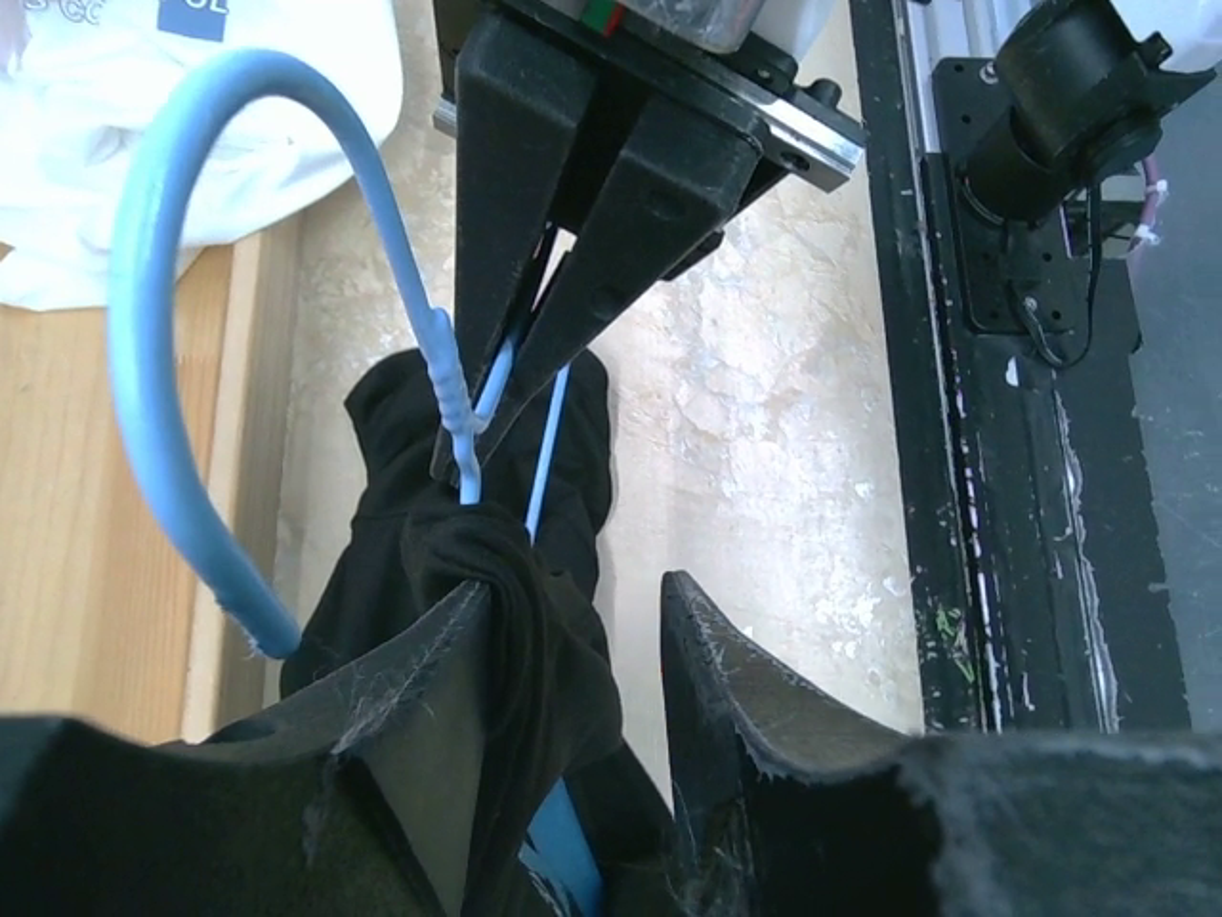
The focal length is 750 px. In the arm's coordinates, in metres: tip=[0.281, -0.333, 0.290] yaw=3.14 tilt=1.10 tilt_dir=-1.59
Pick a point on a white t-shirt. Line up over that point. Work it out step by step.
White t-shirt: at (100, 65)
Going straight down, the gripper lands at: (590, 640)
Error right in the image ≈ -0.263 m
Error up in the image ≈ 0.296 m
Image right, in the arm's axes = (cos(yaw), sin(yaw)) = (cos(3.14), sin(3.14)) = (-1.000, 0.002)
Image up, in the arm's axes = (-sin(yaw), cos(yaw)) = (-0.002, -1.000)
Move = error right × image right + error up × image up = -0.263 × (-1.000, 0.002) + 0.296 × (-0.002, -1.000) = (0.262, -0.297) m
Goal = tip + move = (0.281, -0.333) + (0.262, -0.297) = (0.543, -0.630) m
Distance to move = √(0.262² + (-0.297)²) = 0.396 m
Lined up to begin with (within 0.02 m)? 0.396 ≥ 0.02, so no
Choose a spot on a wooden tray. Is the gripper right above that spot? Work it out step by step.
Wooden tray: at (117, 640)
Going straight down, the gripper lands at: (590, 640)
Error right in the image ≈ -0.251 m
Error up in the image ≈ 0.000 m
Image right, in the arm's axes = (cos(yaw), sin(yaw)) = (cos(3.14), sin(3.14)) = (-1.000, 0.002)
Image up, in the arm's axes = (-sin(yaw), cos(yaw)) = (-0.002, -1.000)
Move = error right × image right + error up × image up = -0.251 × (-1.000, 0.002) + 0.000 × (-0.002, -1.000) = (0.251, -0.001) m
Goal = tip + move = (0.281, -0.333) + (0.251, -0.001) = (0.532, -0.334) m
Distance to move = √(0.251² + (-0.001)²) = 0.251 m
Lined up (within 0.02 m)? 0.251 ≥ 0.02, so no
